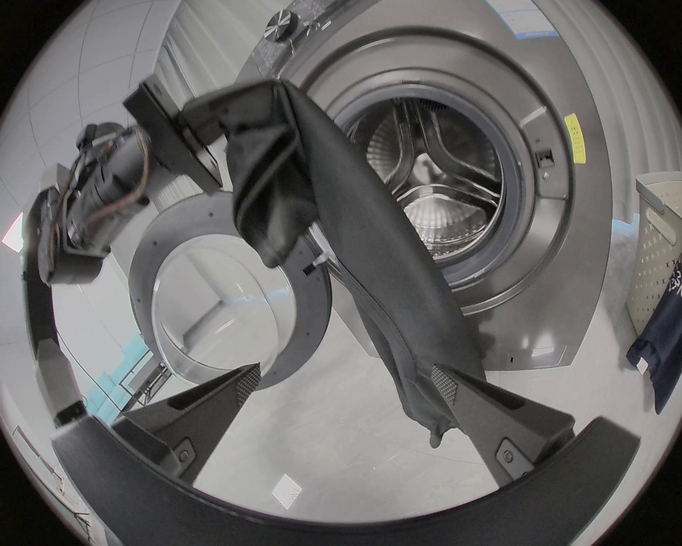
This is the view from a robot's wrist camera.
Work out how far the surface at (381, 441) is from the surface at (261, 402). Approximately 560 mm
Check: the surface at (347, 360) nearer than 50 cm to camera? Nope
